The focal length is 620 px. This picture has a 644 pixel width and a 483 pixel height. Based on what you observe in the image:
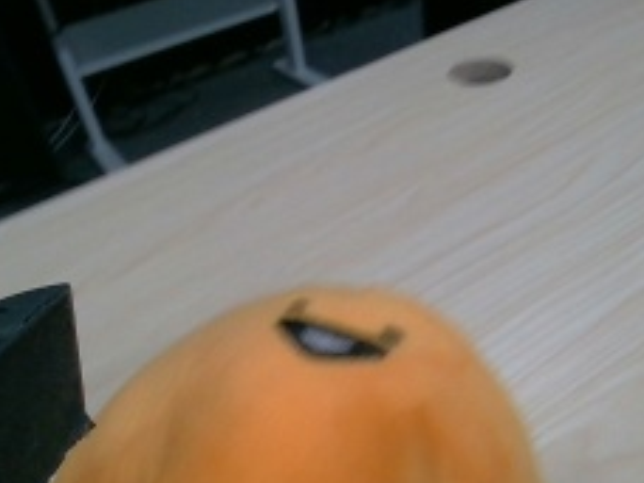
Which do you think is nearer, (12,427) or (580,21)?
(12,427)

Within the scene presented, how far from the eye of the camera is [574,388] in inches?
9.66

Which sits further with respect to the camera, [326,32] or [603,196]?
[326,32]

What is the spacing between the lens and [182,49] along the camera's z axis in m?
2.31

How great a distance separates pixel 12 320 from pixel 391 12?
281.0 cm

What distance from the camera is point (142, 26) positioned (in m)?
1.95

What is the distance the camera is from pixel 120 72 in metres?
2.21

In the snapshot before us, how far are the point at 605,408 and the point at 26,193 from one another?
1.73m

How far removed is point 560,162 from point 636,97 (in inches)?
3.89

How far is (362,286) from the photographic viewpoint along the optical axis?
312mm

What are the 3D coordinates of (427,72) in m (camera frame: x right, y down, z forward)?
(0.086, -0.138, 0.507)

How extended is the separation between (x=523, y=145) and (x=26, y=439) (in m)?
0.37

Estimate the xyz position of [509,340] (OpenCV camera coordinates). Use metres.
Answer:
(0.083, 0.044, 0.271)

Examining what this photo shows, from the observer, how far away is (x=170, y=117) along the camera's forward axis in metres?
2.19

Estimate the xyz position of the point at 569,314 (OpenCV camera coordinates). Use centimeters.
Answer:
(11.2, 3.4, 27.8)

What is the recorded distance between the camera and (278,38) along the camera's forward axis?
94.75 inches

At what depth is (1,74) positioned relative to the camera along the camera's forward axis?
58.34 inches

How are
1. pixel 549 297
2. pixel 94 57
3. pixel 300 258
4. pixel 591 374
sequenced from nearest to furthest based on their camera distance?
1. pixel 591 374
2. pixel 549 297
3. pixel 300 258
4. pixel 94 57

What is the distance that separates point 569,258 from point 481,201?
0.07 metres

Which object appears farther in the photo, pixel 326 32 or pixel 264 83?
pixel 326 32

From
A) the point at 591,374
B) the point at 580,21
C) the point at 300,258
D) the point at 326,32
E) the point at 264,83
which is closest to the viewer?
the point at 591,374

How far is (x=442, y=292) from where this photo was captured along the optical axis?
30.0 centimetres

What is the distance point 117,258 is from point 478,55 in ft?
1.11
